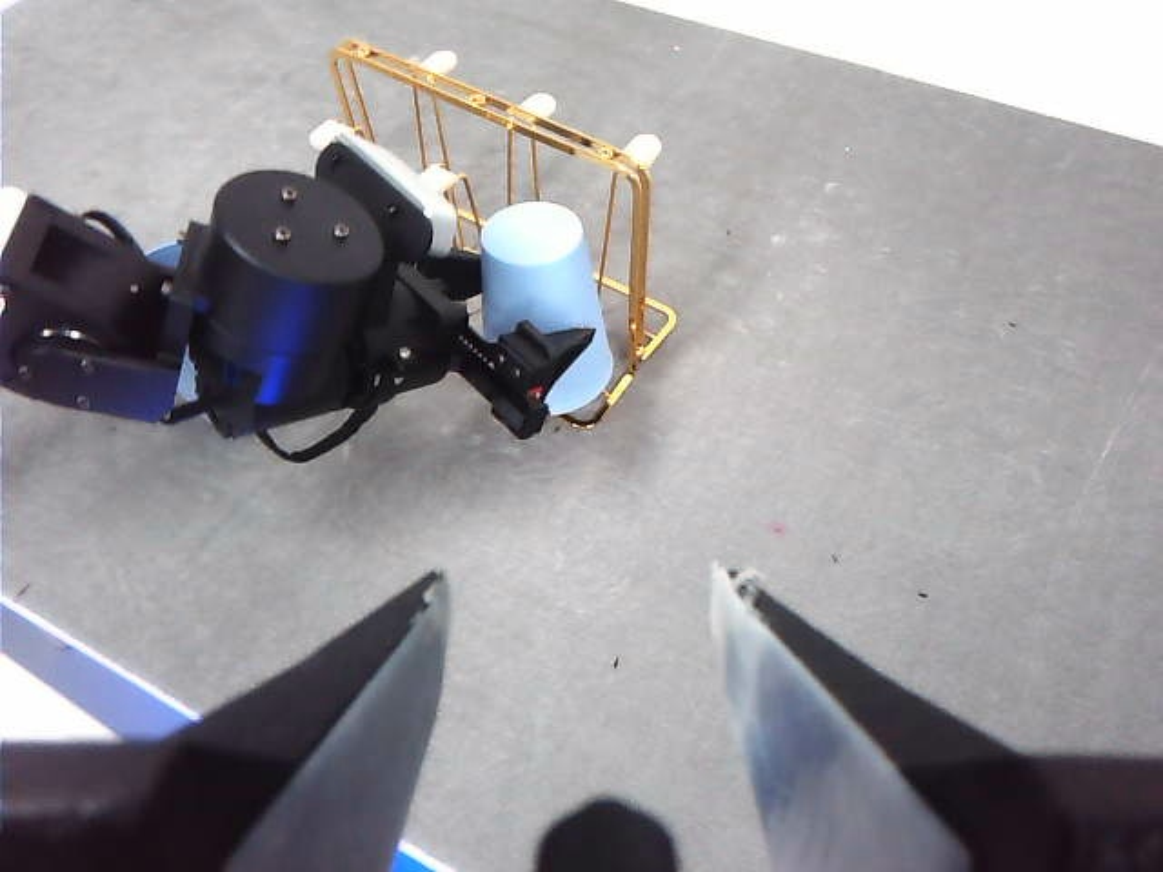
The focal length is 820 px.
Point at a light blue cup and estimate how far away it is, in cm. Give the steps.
Pixel: (535, 253)
Endpoints: (483, 321), (597, 296)
Apparent span = sqrt((597 - 483)^2 + (321 - 296)^2) = 117 px
True span ≈ 6.6 cm
Distance from the camera = focal length * true span / apparent span = 820 * 6.6 / 117 = 46.3 cm
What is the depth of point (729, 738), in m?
0.436
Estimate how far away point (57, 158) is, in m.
0.691
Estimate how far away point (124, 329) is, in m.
0.314
